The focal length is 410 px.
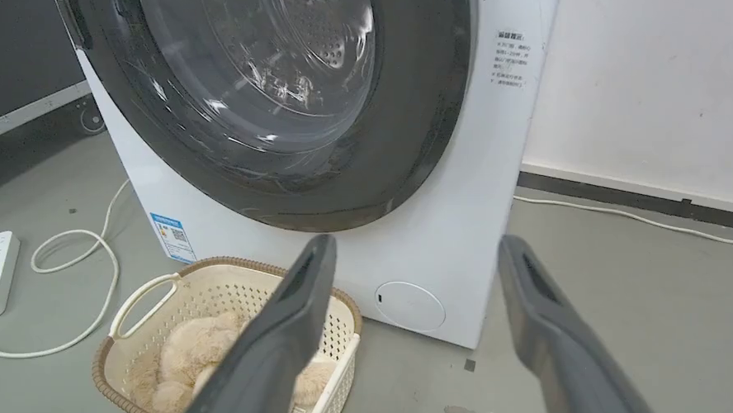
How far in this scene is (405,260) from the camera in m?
0.56

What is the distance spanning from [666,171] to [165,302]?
101.2 centimetres

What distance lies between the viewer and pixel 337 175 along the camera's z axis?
471 millimetres

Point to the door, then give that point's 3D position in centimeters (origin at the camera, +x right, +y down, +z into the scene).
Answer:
[424,54], at (5.1, -13.1, 35.1)

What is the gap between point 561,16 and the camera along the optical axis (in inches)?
30.51

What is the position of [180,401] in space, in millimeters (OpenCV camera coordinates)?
(-234, 245, 519)

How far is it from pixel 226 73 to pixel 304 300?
0.55m

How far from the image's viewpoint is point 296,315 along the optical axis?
85 mm

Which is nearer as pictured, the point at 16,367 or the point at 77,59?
the point at 16,367

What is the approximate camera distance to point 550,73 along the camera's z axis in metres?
0.84

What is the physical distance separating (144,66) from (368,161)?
1.034 ft

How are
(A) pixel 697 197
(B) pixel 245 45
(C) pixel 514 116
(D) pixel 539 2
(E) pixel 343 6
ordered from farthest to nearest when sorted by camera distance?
(A) pixel 697 197, (B) pixel 245 45, (E) pixel 343 6, (C) pixel 514 116, (D) pixel 539 2

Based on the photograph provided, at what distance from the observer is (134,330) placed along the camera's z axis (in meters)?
0.56

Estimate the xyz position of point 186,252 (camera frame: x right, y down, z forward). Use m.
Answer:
(-0.329, 0.085, 0.778)

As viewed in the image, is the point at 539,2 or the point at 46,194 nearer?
the point at 539,2

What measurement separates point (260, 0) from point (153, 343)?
0.47m

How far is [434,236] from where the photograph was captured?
0.51 metres

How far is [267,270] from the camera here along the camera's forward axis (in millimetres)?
612
